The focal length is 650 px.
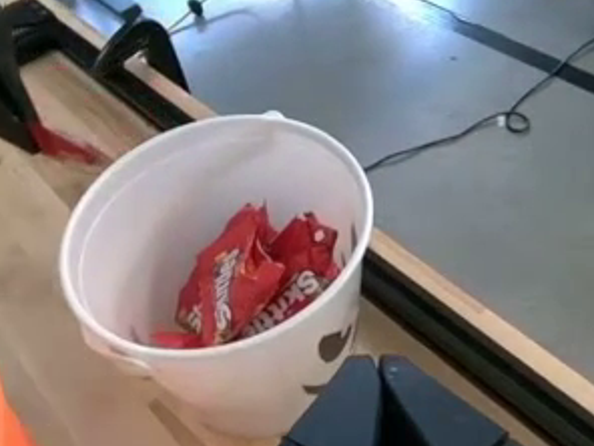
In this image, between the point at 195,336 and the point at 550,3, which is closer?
the point at 195,336

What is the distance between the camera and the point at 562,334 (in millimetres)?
1317

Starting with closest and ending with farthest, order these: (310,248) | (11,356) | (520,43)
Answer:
(310,248), (11,356), (520,43)

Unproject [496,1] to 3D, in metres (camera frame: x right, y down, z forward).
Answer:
(0.662, -0.730, 2.181)

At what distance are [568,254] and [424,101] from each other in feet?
2.146

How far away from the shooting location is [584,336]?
130.5 cm

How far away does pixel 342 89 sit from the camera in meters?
1.995

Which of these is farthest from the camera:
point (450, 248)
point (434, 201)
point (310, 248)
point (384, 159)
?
point (384, 159)

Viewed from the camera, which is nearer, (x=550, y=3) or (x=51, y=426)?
(x=51, y=426)

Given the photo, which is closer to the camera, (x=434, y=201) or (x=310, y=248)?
(x=310, y=248)

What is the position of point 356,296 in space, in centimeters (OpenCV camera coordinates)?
(2.8, 3.5, 30.7)

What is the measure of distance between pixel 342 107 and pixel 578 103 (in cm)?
65.9

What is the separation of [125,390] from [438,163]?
143.0 centimetres

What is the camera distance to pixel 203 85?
2.106 metres

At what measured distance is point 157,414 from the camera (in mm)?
369

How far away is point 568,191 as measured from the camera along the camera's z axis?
1573 mm

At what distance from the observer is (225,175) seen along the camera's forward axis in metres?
0.368

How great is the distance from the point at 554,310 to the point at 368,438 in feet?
4.605

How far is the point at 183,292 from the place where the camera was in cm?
36.8

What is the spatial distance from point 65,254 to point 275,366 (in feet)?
0.362

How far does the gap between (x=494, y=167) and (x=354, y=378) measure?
166.4cm

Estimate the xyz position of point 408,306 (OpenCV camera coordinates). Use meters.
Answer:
(0.065, 0.049, 0.374)

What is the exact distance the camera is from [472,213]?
1.577 meters
